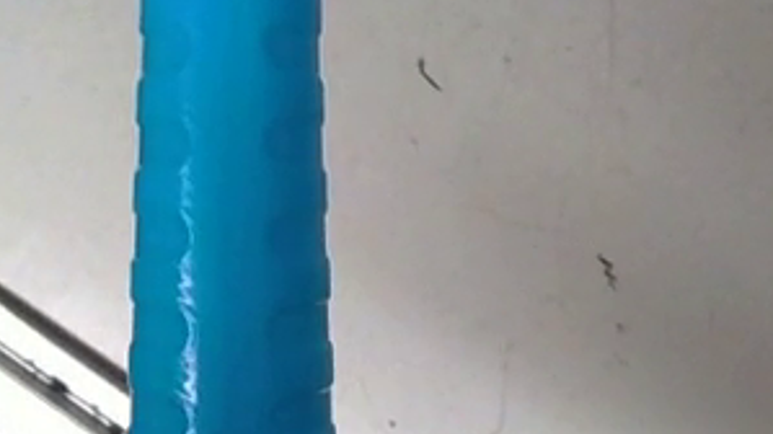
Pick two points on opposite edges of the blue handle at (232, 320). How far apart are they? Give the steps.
Real size ≈ 2.1 cm
Edge pixels: (136, 322), (327, 320)
Apparent size = sqrt((327 - 136)^2 + (322 - 320)^2) = 191 px
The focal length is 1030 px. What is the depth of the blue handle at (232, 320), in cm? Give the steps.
Distance from the camera = focal length * real size / apparent size = 1030 * 2.1 / 191 = 11.3 cm
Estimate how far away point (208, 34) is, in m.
0.110
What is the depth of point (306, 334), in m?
0.111
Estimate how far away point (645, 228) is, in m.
0.313
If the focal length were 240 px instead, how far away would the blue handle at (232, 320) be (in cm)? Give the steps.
Distance from the camera = focal length * real size / apparent size = 240 * 2.1 / 191 = 2.6 cm
